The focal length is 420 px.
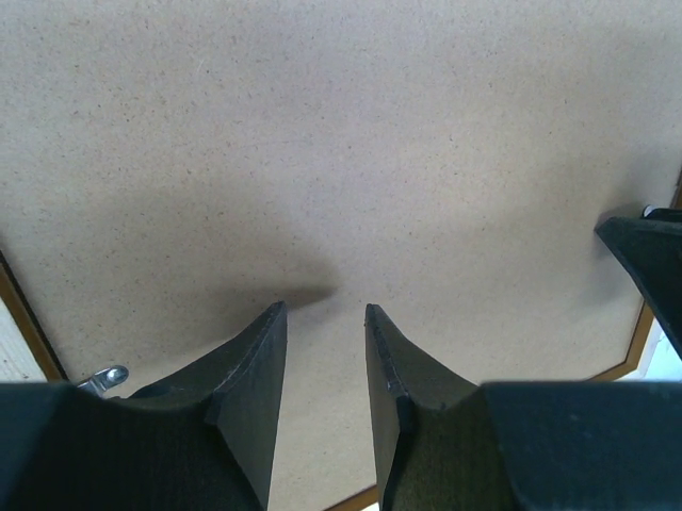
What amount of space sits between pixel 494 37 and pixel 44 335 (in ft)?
0.579

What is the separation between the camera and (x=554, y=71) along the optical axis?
6.41 inches

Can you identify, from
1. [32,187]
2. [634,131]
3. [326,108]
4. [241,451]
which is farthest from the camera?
[634,131]

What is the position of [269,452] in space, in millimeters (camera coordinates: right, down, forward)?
(-21, 54, 116)

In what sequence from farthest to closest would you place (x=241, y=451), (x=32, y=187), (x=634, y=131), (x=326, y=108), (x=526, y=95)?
(x=634, y=131) → (x=526, y=95) → (x=326, y=108) → (x=32, y=187) → (x=241, y=451)

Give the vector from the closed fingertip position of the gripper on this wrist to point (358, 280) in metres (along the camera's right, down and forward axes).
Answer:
(0.012, -0.011, 0.015)

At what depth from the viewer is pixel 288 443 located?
0.186 m

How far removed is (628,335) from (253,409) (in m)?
0.279

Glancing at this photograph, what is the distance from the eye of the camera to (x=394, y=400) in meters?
0.071

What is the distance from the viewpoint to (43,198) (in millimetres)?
111

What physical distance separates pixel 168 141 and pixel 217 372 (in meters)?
0.071

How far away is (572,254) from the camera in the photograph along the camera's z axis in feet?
0.704

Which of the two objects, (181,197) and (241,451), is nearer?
(241,451)

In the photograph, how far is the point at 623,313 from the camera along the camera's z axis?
26.3 centimetres

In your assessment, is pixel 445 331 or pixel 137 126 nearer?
pixel 137 126

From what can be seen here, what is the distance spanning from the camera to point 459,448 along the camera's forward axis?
0.044 m

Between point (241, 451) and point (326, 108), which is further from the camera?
point (326, 108)

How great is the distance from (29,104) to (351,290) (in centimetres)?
11.4

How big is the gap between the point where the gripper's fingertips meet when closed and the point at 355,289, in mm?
21

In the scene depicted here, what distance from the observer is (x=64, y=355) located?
0.129 m

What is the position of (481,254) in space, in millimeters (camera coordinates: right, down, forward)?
(61, -3, 187)

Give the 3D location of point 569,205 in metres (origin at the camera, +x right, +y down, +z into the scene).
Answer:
(0.108, -0.026, 0.198)

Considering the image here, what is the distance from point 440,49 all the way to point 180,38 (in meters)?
0.082

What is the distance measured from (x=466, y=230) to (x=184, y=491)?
0.145m

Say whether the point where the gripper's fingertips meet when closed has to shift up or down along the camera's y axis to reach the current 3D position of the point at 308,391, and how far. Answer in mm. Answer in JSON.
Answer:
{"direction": "down", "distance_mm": 37}

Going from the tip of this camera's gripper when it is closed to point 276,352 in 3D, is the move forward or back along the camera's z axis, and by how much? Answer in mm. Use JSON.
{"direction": "back", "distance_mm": 20}

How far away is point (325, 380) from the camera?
179 mm
